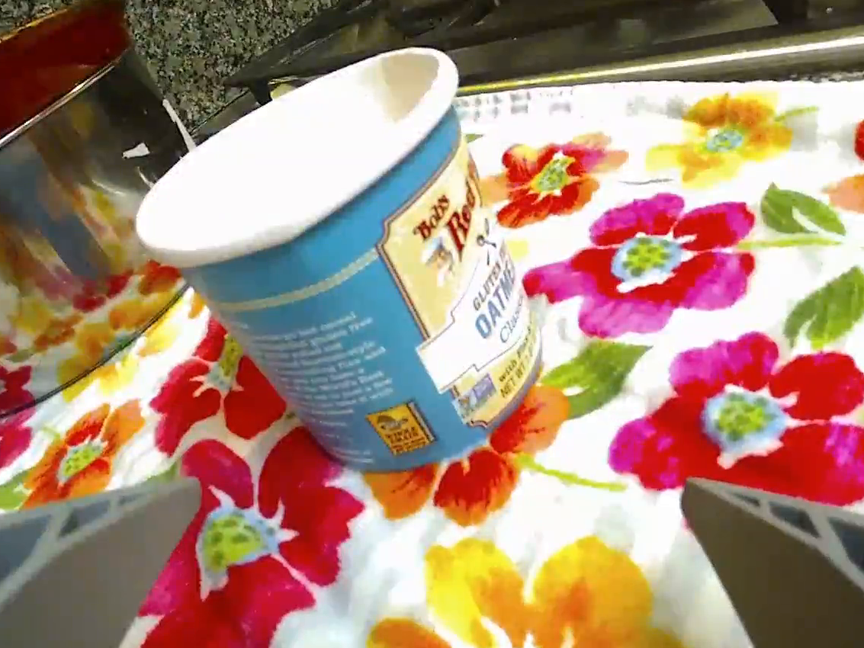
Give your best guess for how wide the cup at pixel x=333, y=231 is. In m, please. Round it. 0.07 meters
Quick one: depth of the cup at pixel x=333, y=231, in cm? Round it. Approximately 15 centimeters.
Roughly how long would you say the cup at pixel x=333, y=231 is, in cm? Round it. It measures roughly 11 centimeters.
